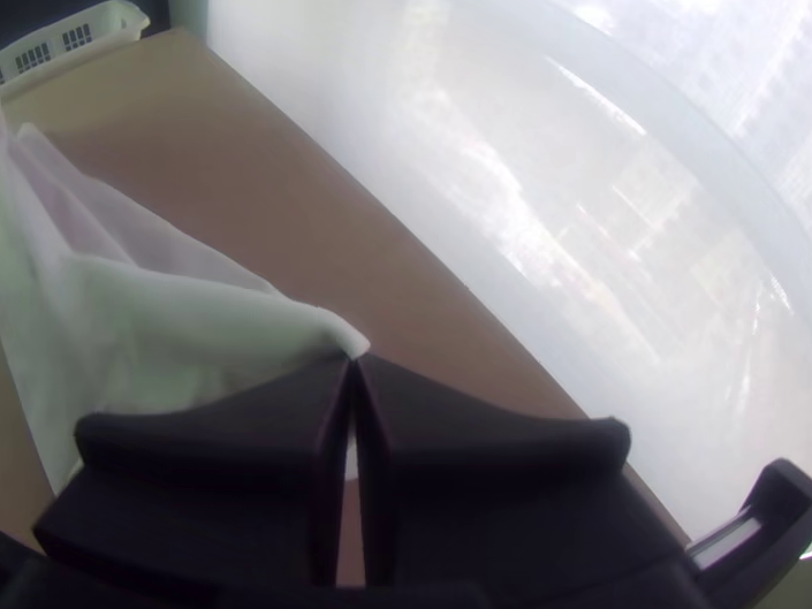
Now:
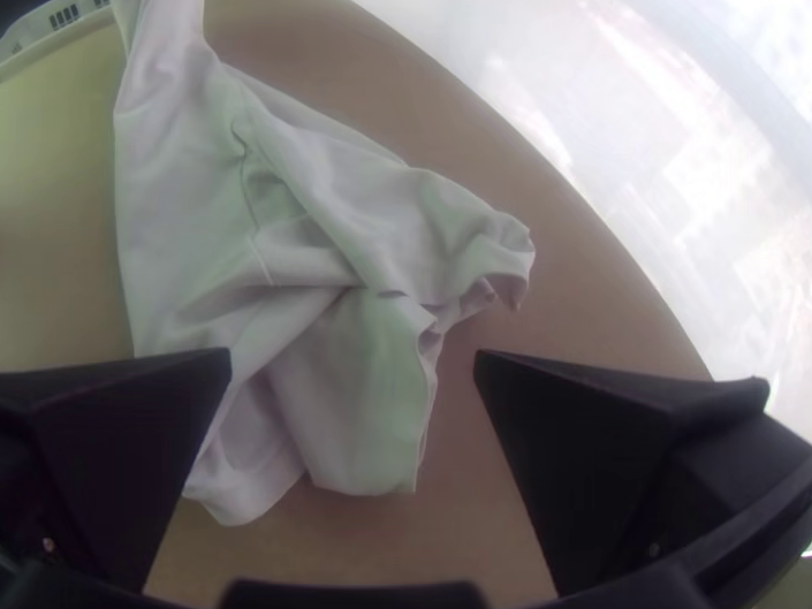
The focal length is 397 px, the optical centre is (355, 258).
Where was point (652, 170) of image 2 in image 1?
[541, 204]
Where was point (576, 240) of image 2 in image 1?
[413, 299]
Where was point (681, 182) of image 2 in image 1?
[573, 213]
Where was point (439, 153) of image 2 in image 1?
[270, 221]
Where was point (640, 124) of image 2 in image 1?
[524, 157]
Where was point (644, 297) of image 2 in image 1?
[498, 353]
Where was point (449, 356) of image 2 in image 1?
hidden
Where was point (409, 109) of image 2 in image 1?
[249, 177]
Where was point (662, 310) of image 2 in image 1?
[524, 364]
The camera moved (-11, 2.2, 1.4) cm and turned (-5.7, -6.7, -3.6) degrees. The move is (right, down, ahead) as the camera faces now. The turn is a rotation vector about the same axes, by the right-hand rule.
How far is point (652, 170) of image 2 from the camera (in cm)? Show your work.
In image 1: (541, 204)
Lens distortion: too large to triangulate
Depth ≈ 43.7 cm
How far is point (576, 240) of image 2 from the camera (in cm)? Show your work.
In image 1: (413, 299)
Lens distortion: too large to triangulate
Depth ≈ 31.2 cm
